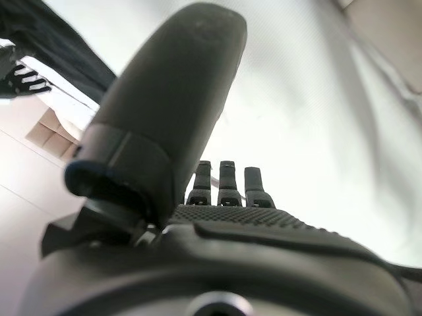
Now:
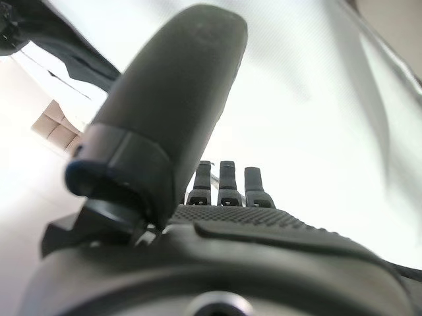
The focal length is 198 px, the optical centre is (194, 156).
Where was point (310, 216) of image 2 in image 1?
[307, 217]
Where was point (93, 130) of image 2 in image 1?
on the gripper
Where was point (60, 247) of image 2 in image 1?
on the gripper
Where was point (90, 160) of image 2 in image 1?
on the gripper
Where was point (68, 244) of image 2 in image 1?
on the gripper
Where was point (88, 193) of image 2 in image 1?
on the gripper
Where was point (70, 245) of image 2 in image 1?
on the gripper
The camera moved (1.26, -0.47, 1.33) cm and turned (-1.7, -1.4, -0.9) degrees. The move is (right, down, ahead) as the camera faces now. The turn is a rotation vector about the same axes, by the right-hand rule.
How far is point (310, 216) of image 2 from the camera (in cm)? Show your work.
Match in image 1: (307, 217)
Lens distortion: small
Corrected for the turn = (307, 217) rotated by (1.7, 1.4, 0.9) degrees = (312, 213)
Disparity in y = 213 - 216 = -3 px, too small to triangulate
Depth ≈ 61.5 cm
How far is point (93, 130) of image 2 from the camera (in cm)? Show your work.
Match in image 1: it moves with the camera, so can't triangulate
Depth ≈ 5.5 cm
